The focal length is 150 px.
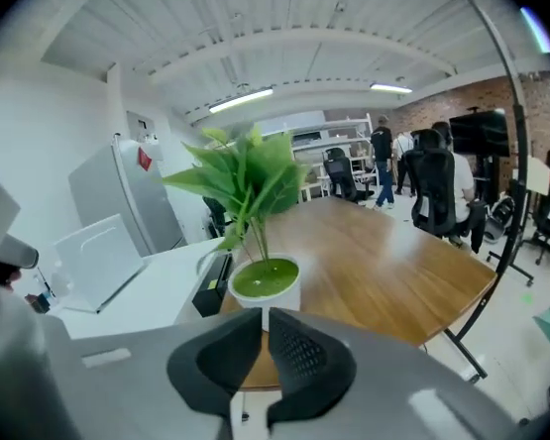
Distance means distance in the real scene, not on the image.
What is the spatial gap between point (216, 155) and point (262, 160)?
5.5cm

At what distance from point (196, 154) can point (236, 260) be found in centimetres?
35.3

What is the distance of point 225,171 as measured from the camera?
16.4 centimetres

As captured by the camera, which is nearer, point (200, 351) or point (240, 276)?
point (200, 351)

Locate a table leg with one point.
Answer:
(470,351)

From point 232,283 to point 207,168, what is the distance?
159mm

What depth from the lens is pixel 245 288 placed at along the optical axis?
0.189 meters

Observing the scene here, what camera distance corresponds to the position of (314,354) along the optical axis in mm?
56

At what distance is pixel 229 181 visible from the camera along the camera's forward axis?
16.4 cm

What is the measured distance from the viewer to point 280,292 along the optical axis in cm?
17.0

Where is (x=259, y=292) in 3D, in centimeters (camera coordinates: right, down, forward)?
(-2.0, 9.3, 17.8)

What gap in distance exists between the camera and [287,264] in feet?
0.722

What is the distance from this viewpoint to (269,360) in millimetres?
155

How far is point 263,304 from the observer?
16.4 centimetres

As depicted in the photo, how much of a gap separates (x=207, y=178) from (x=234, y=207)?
0.047 m

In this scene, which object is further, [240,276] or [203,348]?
[240,276]

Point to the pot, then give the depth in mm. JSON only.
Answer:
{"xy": [266, 280], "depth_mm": 199}

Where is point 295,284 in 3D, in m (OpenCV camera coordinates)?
(0.028, 0.085, 0.185)
